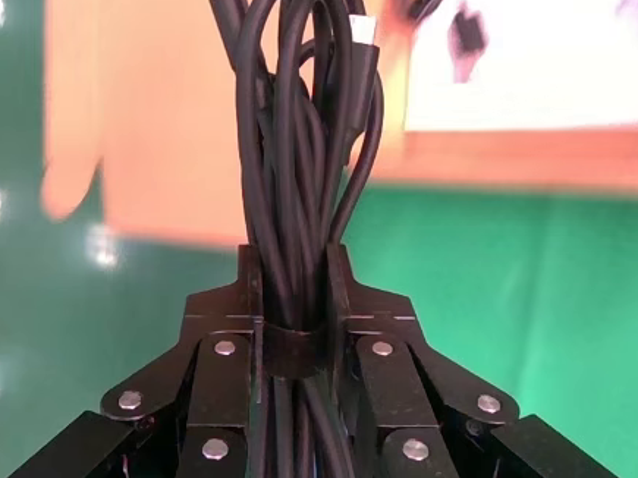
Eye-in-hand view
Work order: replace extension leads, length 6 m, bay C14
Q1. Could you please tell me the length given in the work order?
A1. 6 m

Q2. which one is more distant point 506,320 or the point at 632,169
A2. point 506,320

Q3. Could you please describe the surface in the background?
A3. It is a smooth, shiny green surface.

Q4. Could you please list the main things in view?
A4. Black cables, a black gripper, an orange flat-sided item, a green surface

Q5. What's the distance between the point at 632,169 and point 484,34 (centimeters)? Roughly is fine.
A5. 9

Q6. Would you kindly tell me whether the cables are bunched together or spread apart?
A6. Bunched together

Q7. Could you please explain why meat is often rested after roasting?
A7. Resting helps the meat keep more of its juices when it is sliced.

